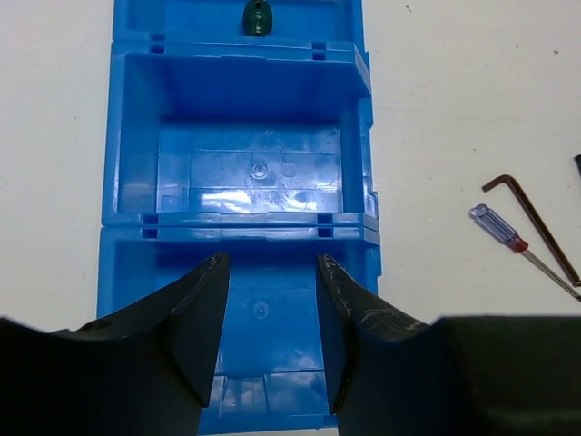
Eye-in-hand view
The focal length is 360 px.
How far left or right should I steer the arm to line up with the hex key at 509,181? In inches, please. right: 10.9 in
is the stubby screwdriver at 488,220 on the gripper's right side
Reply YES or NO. YES
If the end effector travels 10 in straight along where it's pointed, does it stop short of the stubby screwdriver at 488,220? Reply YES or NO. NO
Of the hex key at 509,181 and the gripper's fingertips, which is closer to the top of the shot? the hex key at 509,181
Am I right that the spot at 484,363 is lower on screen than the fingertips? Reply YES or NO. YES
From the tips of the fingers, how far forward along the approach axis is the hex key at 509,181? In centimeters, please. 22.7 cm
